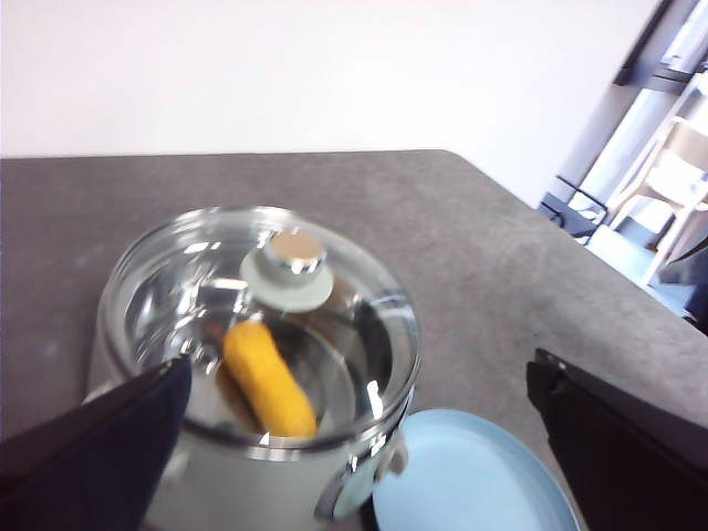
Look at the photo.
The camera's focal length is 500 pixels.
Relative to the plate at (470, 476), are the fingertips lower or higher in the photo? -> higher
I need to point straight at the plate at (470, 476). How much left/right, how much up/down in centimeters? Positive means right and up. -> (10.4, -28.6)
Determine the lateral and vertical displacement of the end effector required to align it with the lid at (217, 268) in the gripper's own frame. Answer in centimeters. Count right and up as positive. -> (-12.6, -8.3)
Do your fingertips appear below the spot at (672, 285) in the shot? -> yes
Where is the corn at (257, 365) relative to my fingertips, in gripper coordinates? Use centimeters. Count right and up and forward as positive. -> (-8.8, -15.3, 24.8)
